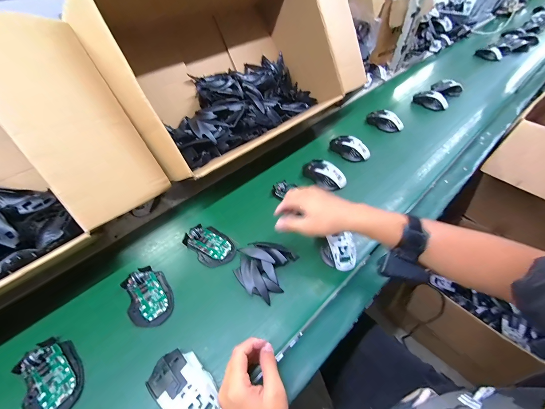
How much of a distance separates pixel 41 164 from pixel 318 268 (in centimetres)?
48.8

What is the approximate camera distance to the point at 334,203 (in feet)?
1.33

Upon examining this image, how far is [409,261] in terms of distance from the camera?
36.1cm

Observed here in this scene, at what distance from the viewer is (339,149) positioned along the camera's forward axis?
0.68 meters

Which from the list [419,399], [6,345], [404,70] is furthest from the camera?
[404,70]

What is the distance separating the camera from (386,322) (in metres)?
1.09

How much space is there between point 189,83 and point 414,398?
819 millimetres

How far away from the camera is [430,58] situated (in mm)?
1198

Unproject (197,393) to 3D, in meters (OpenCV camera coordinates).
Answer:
(-0.102, 0.257, 0.324)

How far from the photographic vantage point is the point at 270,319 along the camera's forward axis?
414 millimetres

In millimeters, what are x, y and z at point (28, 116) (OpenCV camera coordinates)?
(-365, -132, 356)

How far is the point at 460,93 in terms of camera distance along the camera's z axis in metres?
0.91

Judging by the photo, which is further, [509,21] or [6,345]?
[509,21]

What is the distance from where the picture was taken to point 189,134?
0.62m

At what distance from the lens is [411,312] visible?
867 mm

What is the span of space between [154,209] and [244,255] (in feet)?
0.90

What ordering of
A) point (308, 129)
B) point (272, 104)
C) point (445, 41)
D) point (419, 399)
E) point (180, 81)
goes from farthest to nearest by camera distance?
1. point (445, 41)
2. point (308, 129)
3. point (272, 104)
4. point (180, 81)
5. point (419, 399)

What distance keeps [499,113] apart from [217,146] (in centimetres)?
90.5

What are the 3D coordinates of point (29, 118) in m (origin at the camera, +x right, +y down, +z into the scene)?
(-0.365, -0.129, 0.356)

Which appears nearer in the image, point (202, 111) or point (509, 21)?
point (202, 111)

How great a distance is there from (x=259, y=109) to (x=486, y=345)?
0.98 meters

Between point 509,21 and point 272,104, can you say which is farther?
point 509,21

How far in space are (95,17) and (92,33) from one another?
0.102ft
